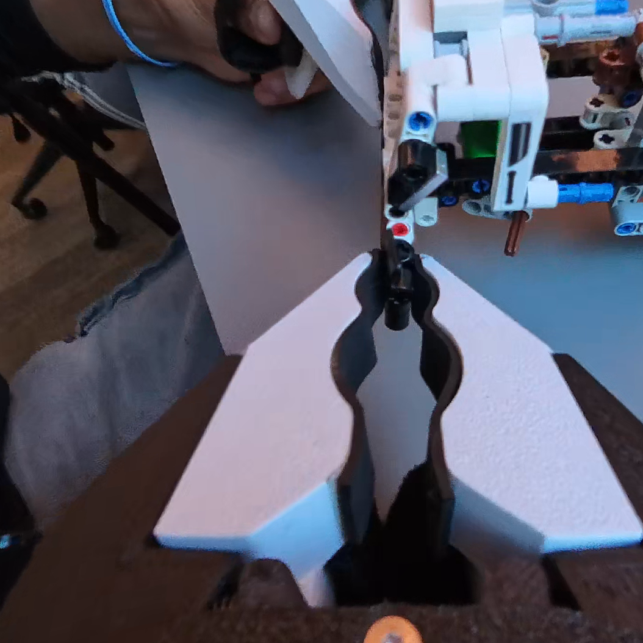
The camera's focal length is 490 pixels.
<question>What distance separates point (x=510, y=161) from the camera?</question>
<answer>5 inches.</answer>
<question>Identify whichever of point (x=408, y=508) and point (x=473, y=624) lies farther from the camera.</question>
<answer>Point (x=408, y=508).</answer>
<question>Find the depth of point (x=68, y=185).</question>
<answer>69 inches.</answer>
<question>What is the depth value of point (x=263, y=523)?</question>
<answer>3 inches.</answer>
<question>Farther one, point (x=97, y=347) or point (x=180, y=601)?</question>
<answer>Point (x=97, y=347).</answer>
